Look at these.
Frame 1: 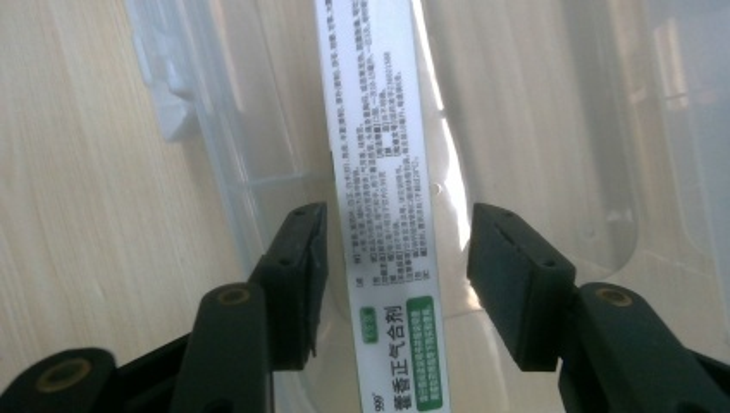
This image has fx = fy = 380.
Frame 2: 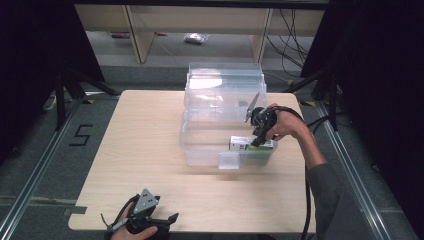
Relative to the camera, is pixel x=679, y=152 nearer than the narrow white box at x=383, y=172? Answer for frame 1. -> No
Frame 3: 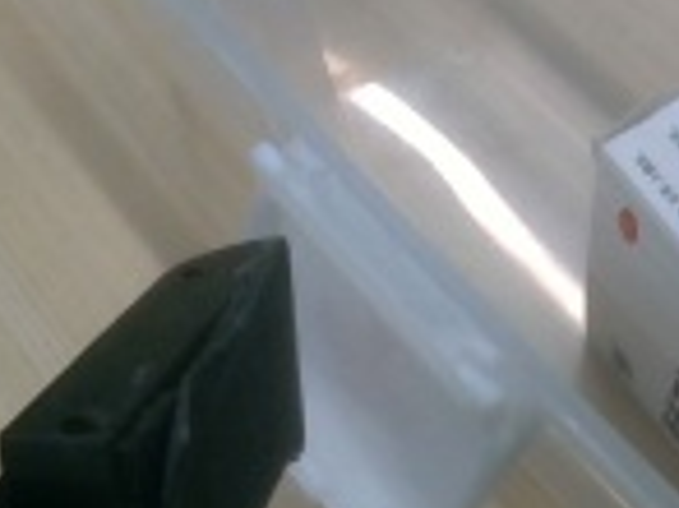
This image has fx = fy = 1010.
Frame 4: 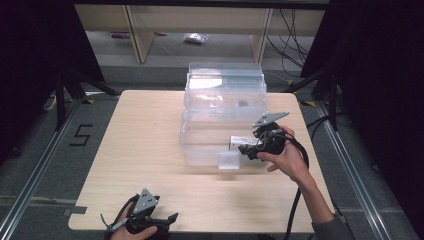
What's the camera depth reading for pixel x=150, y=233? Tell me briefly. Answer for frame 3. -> Depth: 29.2 cm.
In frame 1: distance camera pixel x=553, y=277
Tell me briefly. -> 7.1 cm from the camera.
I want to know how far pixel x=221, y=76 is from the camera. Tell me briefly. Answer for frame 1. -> It's roughly 19.9 cm from the lens.
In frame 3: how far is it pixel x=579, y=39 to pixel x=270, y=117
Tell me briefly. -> ~14.8 cm
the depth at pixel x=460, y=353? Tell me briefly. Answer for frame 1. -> About 22.0 cm.
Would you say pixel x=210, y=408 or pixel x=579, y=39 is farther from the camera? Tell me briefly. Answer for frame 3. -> I think pixel x=579, y=39.
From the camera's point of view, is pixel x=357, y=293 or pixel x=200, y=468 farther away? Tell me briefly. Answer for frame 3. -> pixel x=357, y=293
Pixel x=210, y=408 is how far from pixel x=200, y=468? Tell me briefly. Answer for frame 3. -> Best guess: 0.5 cm.
